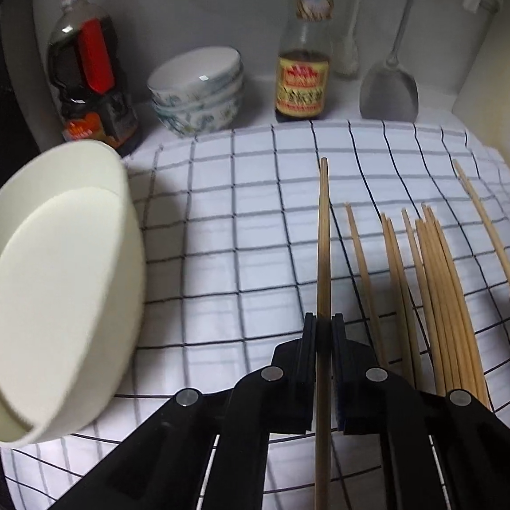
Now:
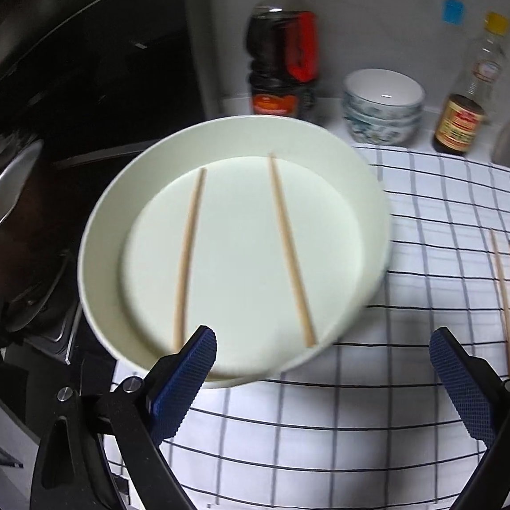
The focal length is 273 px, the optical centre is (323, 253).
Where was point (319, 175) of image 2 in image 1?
[115, 195]
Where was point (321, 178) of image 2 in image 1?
[117, 198]
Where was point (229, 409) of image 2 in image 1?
[70, 465]
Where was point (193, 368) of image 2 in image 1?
on the gripper
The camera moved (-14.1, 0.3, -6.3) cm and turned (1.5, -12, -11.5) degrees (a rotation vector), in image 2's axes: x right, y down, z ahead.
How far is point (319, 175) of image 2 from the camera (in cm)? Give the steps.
Same point in image 1: (115, 195)
Lens distortion: too large to triangulate
Estimated depth: about 31.4 cm
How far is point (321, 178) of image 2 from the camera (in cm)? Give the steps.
Same point in image 1: (117, 198)
Lens distortion: too large to triangulate
Estimated depth: about 31.3 cm
